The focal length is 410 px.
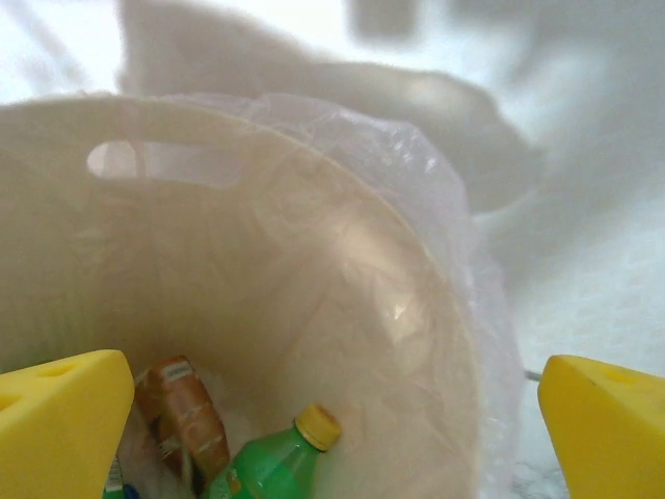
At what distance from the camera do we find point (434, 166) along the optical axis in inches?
8.77

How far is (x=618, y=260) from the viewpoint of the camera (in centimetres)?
43.3

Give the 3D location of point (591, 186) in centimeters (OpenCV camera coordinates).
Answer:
(23.5, -5.5, 36.3)

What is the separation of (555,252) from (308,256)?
0.287m

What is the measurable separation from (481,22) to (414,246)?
6.43 inches

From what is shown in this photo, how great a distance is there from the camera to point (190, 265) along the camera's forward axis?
0.318 m

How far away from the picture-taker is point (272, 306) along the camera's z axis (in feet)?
1.100

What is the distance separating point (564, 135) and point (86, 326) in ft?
1.334

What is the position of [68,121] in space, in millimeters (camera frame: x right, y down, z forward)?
(-135, -65, 206)

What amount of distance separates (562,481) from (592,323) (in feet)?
0.680

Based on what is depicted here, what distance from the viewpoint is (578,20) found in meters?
0.265

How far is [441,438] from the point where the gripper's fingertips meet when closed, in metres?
0.116

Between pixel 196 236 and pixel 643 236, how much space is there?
427 millimetres

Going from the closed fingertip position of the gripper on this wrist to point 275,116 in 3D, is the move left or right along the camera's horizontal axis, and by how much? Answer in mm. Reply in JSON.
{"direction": "left", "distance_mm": 35}

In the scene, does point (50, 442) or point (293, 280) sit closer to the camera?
point (50, 442)

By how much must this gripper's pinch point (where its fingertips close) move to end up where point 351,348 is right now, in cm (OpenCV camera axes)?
(1.4, 4.2, 19.2)

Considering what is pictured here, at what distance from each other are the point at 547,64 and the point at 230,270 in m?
0.280

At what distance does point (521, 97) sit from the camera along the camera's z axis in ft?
1.003

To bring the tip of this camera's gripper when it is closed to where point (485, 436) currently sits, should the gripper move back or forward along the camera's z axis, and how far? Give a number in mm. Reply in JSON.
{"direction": "forward", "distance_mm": 71}

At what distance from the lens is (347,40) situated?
0.925 ft

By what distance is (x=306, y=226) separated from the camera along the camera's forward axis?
0.283 metres

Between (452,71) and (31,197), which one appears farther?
(452,71)

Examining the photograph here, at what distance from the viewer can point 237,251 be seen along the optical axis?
31.1 centimetres

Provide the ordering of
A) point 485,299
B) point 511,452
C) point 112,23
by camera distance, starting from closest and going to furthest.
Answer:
point 511,452
point 485,299
point 112,23

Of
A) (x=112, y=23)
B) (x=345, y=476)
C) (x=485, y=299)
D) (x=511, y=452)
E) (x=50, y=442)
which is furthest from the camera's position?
(x=112, y=23)

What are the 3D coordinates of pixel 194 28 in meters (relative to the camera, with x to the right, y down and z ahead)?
(-0.095, -0.153, 0.281)

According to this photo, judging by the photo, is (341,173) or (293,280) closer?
(341,173)
